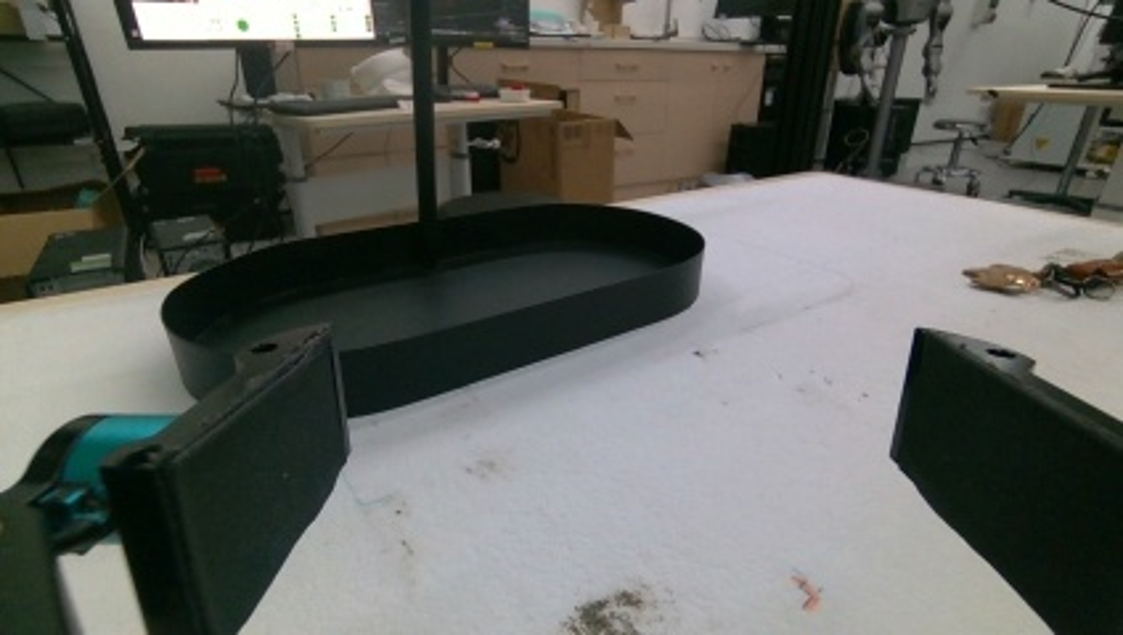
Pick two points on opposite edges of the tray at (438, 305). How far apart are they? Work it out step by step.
Real span ≈ 25.4 cm
Edges: (172, 351), (701, 271)
Span in pixels = √((701 - 172)² + (351 - 271)²) = 535 px
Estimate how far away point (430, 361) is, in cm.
23.6
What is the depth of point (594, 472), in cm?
20.0
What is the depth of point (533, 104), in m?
1.736
